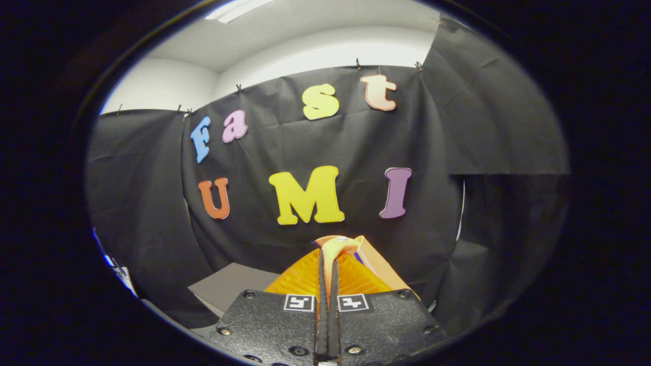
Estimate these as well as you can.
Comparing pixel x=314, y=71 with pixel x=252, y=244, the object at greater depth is pixel x=252, y=244.
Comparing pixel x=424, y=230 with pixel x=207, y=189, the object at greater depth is pixel x=207, y=189.
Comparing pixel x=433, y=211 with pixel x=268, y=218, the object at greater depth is pixel x=268, y=218.
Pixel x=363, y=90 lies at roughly 0.680 metres from the camera.
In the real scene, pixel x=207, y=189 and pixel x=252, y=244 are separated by 0.485 metres, point to point.
